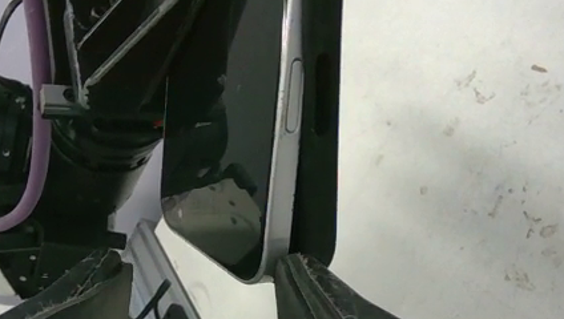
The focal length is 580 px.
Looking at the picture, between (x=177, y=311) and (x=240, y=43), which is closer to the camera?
(x=240, y=43)

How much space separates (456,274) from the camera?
391 mm

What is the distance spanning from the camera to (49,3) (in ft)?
0.711

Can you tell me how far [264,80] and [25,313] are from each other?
7.3 centimetres

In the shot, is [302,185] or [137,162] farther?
[137,162]

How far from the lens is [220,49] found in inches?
6.25

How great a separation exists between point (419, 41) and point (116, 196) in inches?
12.20

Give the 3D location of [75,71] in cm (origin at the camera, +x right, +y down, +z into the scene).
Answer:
(-7.3, -3.1, 19.8)

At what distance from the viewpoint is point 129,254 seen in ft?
2.644

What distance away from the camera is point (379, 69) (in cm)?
52.9

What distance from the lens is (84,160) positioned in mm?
262

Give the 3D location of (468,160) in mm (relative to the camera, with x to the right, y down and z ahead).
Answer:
(128, 1, 418)

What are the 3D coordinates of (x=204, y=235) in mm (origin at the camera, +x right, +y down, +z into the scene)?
(-23, 22, 163)

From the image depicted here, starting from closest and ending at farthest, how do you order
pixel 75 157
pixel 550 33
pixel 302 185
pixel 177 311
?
pixel 302 185, pixel 75 157, pixel 550 33, pixel 177 311

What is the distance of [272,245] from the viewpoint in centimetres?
13.4

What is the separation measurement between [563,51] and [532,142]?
0.205 ft

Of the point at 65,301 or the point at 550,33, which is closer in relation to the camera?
the point at 65,301

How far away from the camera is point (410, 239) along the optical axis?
431mm

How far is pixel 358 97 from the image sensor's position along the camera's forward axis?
0.536 metres

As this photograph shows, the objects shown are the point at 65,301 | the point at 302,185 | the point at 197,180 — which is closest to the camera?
the point at 65,301

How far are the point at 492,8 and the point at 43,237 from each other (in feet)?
1.172
